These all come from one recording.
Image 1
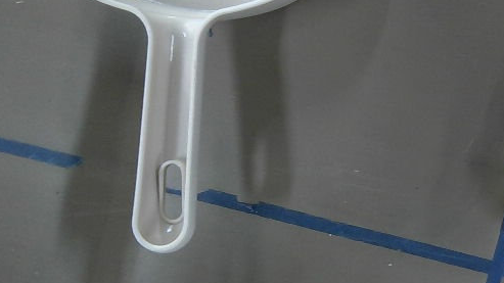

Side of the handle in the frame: left.
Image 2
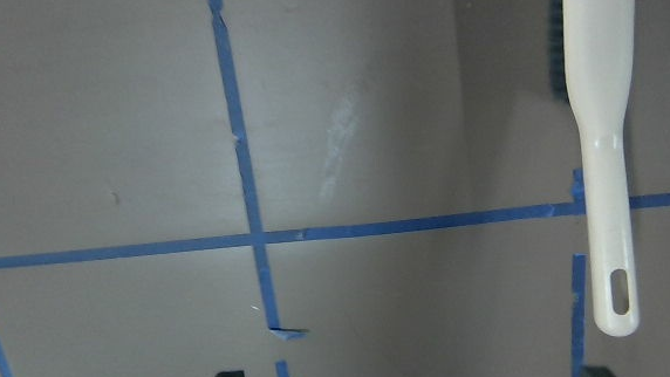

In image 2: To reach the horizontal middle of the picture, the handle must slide left.
